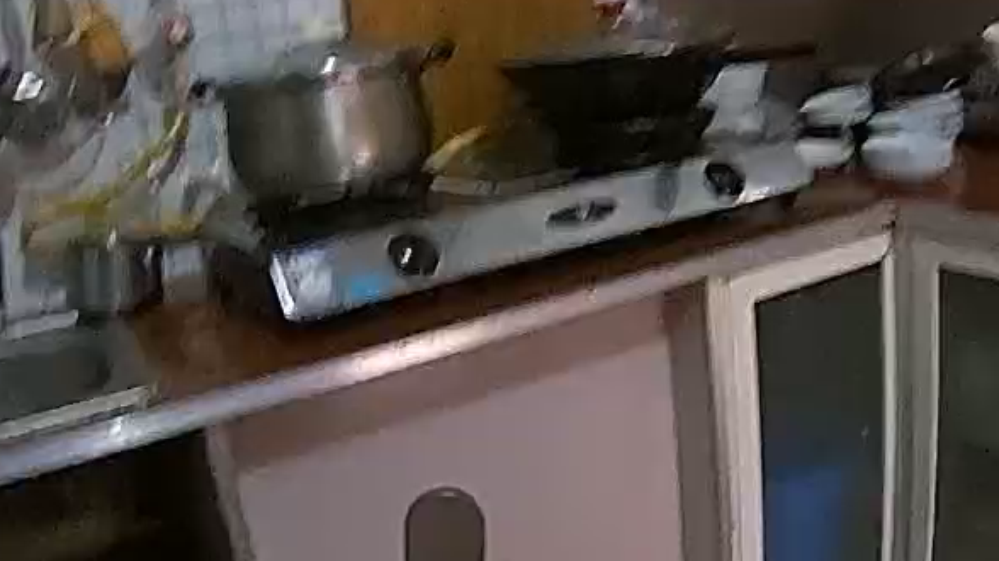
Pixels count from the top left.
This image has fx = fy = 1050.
- 100 millimeters of clearance, enough for the pot at (x=333, y=123)? Answer yes or no.
= No.
- Please report the distance between the lens and the pot at (x=333, y=123). (Unit: millimetres)
= 1138
